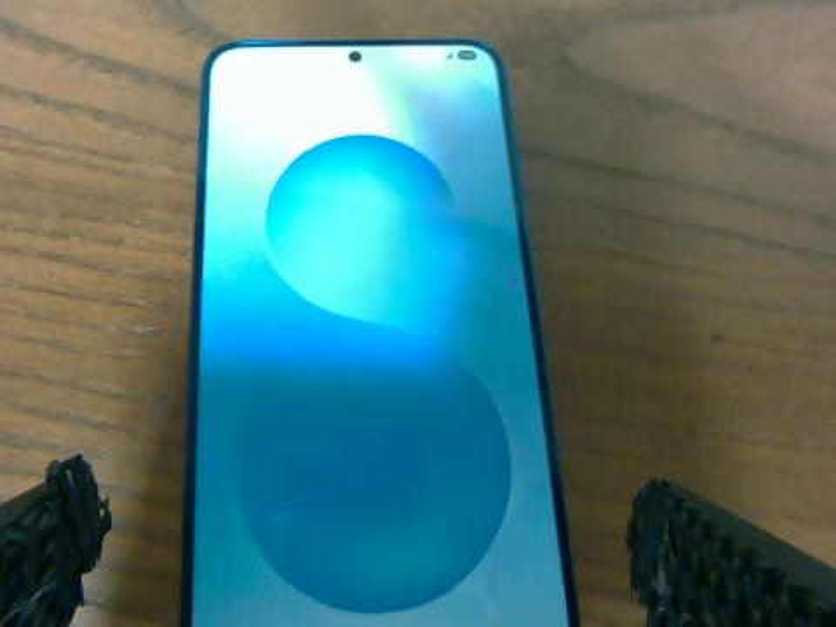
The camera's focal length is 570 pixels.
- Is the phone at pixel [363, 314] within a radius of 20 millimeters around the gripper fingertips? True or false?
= False
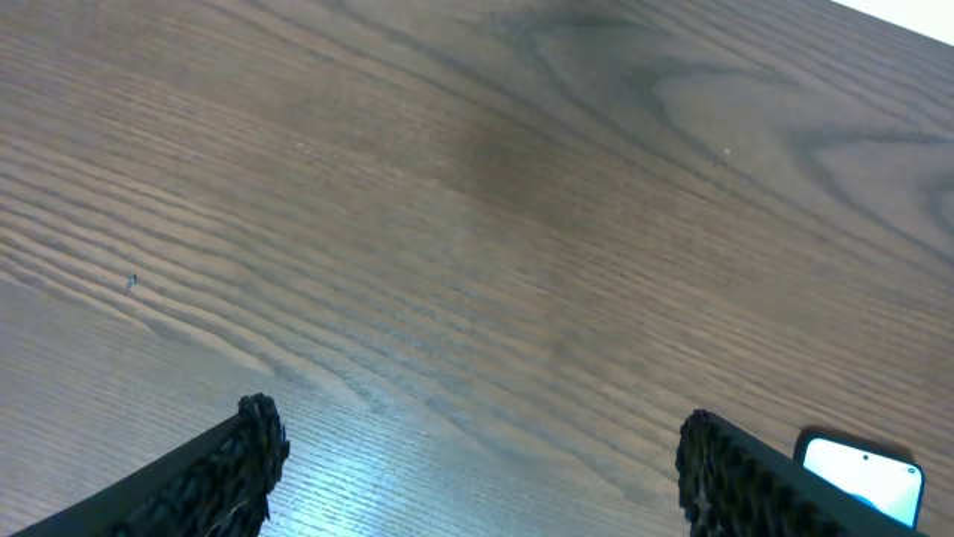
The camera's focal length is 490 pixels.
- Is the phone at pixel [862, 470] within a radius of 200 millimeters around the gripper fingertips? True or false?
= False
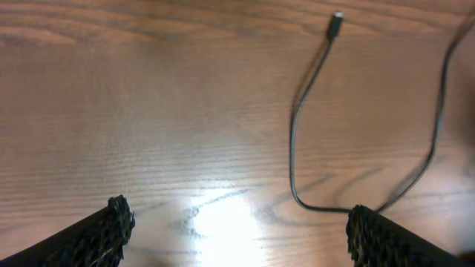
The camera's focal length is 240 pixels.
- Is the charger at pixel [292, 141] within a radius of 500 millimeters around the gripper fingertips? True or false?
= True
